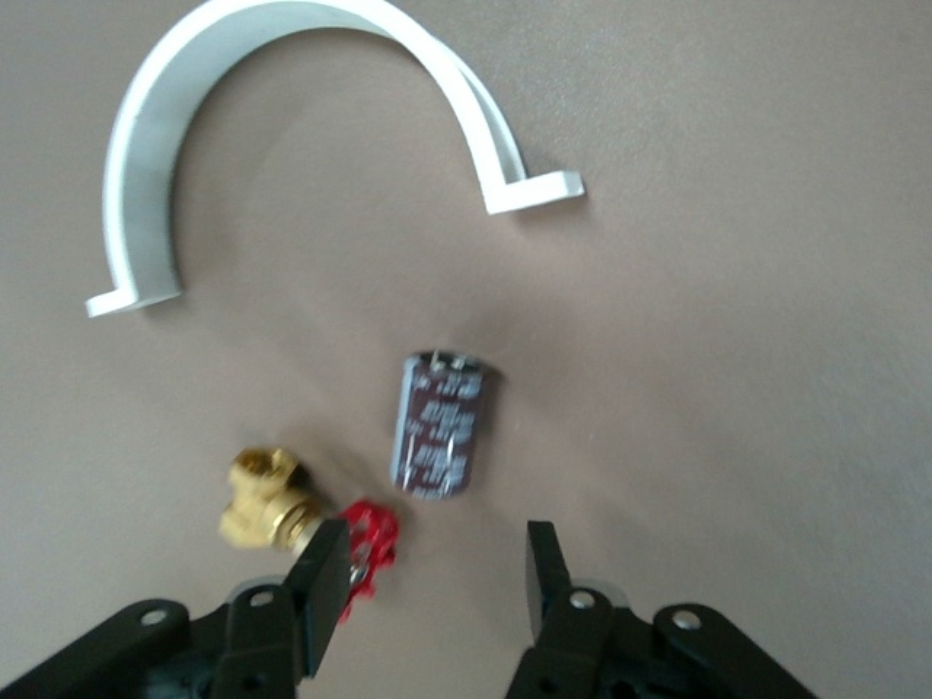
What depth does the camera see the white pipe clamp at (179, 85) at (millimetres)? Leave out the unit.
207
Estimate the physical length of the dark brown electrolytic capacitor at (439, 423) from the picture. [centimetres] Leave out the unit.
5.2
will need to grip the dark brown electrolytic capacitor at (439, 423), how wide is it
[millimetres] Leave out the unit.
27
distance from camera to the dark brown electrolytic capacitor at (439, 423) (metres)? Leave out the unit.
0.191
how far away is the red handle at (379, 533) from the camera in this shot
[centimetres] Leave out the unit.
21.4
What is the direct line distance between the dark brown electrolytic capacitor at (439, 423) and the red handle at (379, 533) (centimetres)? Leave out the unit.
5.6
